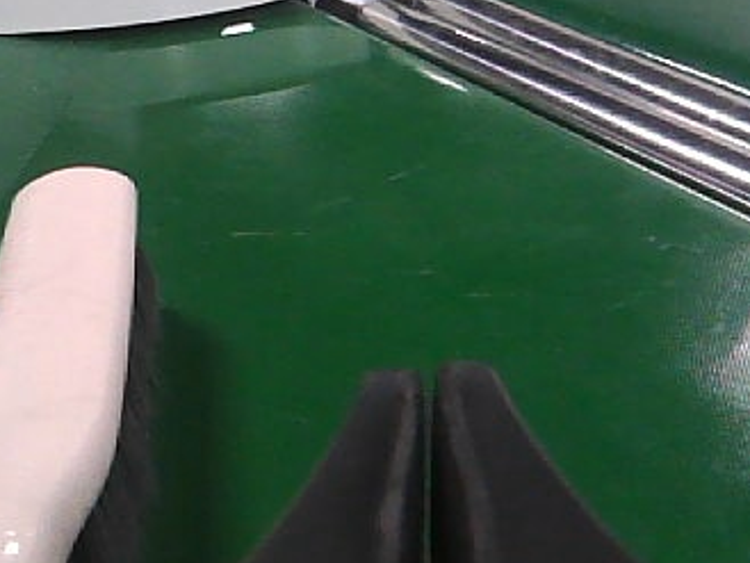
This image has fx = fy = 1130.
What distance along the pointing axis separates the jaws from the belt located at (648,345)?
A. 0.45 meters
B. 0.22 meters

B. 0.22 meters

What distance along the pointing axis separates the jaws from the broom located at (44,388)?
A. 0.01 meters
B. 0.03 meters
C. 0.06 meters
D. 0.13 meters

D. 0.13 meters

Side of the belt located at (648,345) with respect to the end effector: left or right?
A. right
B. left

A. right

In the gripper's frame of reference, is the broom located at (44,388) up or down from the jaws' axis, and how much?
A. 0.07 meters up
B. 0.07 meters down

B. 0.07 meters down

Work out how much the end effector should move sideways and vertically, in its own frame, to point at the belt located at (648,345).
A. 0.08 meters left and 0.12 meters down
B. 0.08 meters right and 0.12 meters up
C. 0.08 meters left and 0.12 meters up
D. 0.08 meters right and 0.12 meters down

D. 0.08 meters right and 0.12 meters down

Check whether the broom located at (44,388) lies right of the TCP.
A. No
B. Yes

A. No

